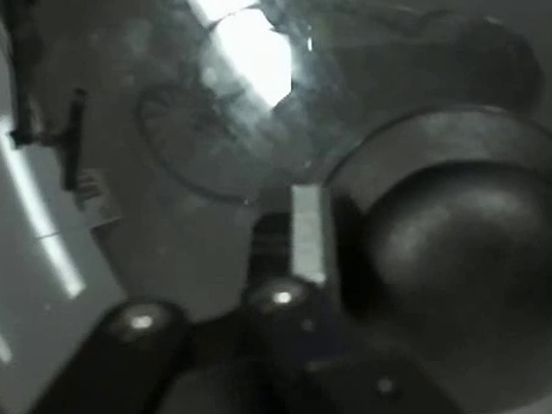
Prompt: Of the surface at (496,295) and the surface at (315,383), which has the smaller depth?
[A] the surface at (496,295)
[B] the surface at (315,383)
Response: [B]

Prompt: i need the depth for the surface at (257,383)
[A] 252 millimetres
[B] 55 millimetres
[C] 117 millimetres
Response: [C]

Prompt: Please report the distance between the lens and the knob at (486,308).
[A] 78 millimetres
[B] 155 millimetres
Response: [B]

